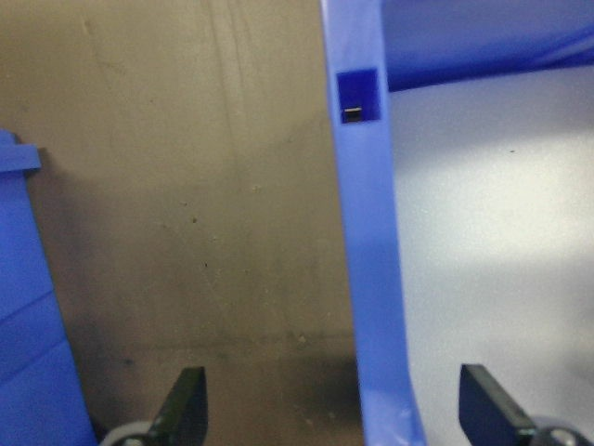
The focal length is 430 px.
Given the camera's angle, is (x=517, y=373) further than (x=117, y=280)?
No

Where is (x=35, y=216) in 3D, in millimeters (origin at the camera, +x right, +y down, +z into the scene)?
(-152, -3, 246)

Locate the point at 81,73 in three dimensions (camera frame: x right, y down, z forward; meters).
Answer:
(-0.116, -0.079, 0.227)

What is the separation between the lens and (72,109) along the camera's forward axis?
0.759ft

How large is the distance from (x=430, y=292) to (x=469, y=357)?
4.0 cm

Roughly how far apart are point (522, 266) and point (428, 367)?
6.8 cm

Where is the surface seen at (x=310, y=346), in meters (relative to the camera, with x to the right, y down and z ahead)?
(0.006, 0.071, 0.246)

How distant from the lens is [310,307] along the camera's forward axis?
0.790ft

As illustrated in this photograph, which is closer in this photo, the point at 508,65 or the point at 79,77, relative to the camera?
the point at 508,65

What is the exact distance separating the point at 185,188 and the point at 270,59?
82mm

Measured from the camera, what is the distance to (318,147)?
0.729 feet

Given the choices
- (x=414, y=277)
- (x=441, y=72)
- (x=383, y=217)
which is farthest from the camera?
(x=414, y=277)

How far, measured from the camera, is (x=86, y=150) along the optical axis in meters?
0.235

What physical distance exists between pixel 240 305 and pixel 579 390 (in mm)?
180

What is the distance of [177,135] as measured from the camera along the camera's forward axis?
0.750ft

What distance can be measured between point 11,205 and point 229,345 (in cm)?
14.1

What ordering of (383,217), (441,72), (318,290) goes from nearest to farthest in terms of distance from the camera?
(383,217) < (441,72) < (318,290)

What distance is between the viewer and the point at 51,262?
0.251 m

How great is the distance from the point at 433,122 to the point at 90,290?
0.211 metres

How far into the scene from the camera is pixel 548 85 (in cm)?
18.3

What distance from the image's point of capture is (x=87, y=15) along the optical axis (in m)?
0.220

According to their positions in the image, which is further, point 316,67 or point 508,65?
point 316,67

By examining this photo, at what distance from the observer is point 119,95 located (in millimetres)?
227
